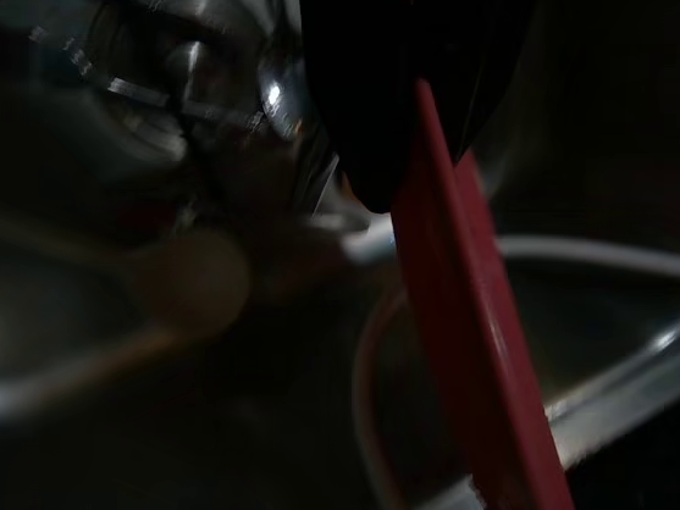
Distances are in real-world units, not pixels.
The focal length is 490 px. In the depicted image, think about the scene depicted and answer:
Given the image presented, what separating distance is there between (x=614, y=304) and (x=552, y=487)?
24.0 centimetres

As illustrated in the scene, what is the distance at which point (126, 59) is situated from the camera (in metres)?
0.285

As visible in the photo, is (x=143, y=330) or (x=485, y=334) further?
(x=143, y=330)

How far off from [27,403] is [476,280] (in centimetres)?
33.8

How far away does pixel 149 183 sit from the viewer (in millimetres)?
315

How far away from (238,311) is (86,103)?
6.27 inches

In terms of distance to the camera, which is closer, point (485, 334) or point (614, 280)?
point (485, 334)

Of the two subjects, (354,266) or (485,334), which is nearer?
(485,334)

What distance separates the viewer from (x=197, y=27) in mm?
292

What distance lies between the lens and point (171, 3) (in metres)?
0.282

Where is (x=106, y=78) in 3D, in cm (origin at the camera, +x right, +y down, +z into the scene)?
(-13.5, -10.2, 28.5)

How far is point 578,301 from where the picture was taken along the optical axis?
29.7cm

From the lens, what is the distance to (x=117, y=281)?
32.7 cm

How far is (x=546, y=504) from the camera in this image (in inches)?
3.27

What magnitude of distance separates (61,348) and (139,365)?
2.10 inches

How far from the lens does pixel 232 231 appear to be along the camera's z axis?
34.6 cm

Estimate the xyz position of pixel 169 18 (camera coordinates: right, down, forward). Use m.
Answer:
(-0.099, -0.137, 0.285)

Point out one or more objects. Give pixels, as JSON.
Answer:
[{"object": "plate", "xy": [474, 333]}]
